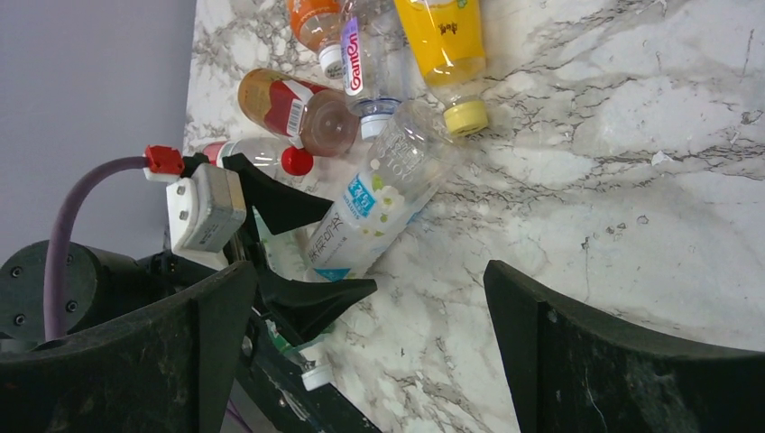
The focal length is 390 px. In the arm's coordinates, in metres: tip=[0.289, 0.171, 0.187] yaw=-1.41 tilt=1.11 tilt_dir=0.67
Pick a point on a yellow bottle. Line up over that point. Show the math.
Yellow bottle: at (442, 22)
Where the gripper would land: (545, 247)
Gap right in the picture ≈ -0.048 m
Gap up in the picture ≈ 0.157 m
Picture right, in the arm's axes = (cos(yaw), sin(yaw)) = (cos(-1.41), sin(-1.41)) = (0.160, -0.987)
Picture up, in the arm's axes = (-sin(yaw), cos(yaw)) = (0.987, 0.160)
Move = gap right * picture right + gap up * picture up = -0.048 * (0.160, -0.987) + 0.157 * (0.987, 0.160) = (0.147, 0.072) m
Target = tip + move = (0.289, 0.171) + (0.147, 0.072) = (0.436, 0.243) m
Distance to move = sqrt(0.147^2 + 0.072^2) = 0.164 m
Lined up before moving (within 0.02 m)? 0.164 >= 0.02, so no
